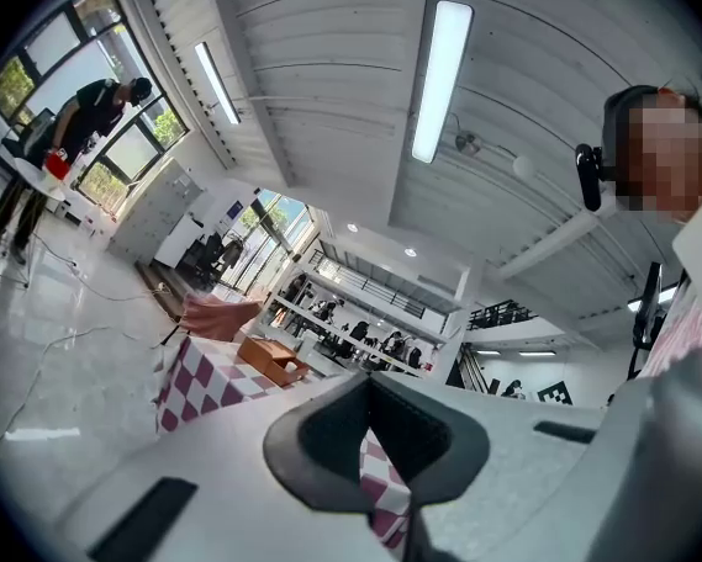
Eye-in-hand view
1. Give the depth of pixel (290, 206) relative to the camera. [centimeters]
685.3 centimeters.
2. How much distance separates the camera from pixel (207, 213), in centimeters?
369.6 centimeters.
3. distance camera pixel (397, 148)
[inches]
60.7 inches.
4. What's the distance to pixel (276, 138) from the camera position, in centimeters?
234.4 centimeters.
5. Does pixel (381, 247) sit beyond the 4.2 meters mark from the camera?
Yes.
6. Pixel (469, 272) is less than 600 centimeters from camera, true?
Yes.
